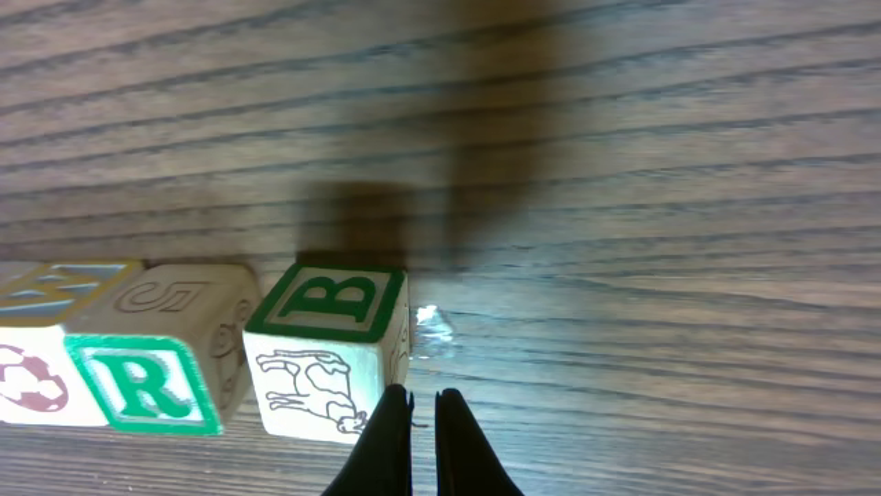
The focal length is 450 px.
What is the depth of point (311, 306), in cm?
10.2
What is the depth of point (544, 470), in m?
0.144
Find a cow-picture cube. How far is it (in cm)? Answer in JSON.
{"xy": [328, 325], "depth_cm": 9.7}
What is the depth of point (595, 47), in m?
0.086
